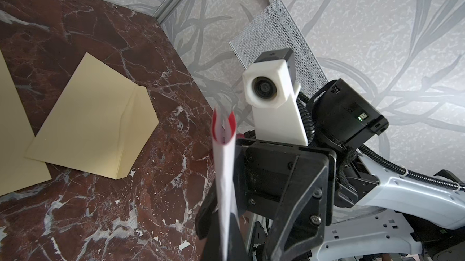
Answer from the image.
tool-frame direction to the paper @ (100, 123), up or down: Down.
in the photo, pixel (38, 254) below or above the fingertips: Below.
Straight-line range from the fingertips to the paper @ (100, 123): 0.311 m.
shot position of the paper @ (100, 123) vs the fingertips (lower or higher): Higher.
